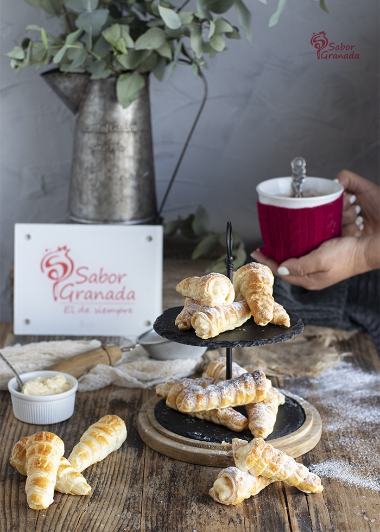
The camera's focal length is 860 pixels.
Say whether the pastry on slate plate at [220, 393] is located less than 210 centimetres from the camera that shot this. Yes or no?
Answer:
Yes.
